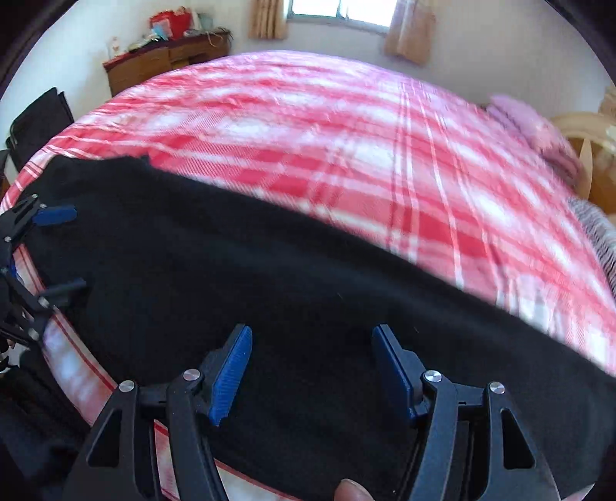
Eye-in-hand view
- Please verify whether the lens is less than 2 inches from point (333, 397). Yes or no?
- no
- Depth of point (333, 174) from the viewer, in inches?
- 8.3 inches
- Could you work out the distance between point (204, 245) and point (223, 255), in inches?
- 0.7 inches
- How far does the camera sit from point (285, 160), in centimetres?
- 21.9 centimetres
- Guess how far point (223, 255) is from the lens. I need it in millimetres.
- 143 millimetres
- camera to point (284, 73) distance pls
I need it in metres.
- 0.492 metres
